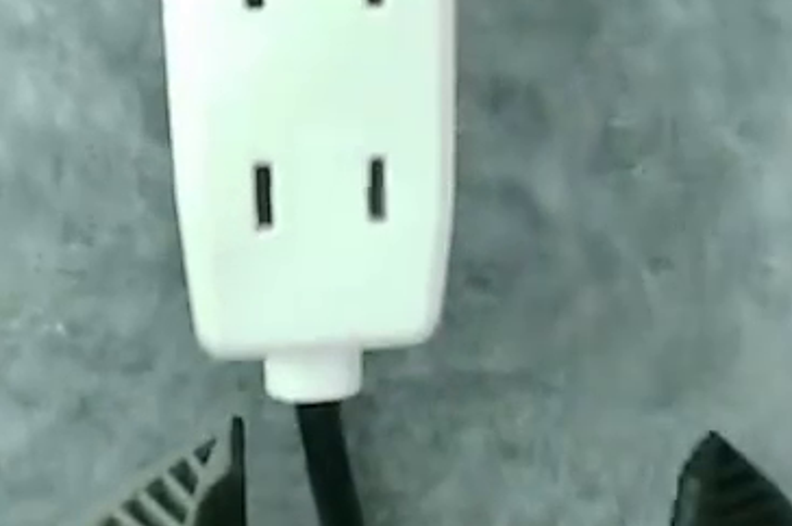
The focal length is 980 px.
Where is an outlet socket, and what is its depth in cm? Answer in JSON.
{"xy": [305, 118], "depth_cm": 10.3}
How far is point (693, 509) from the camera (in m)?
0.110
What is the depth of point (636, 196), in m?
0.132
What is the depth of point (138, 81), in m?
0.119
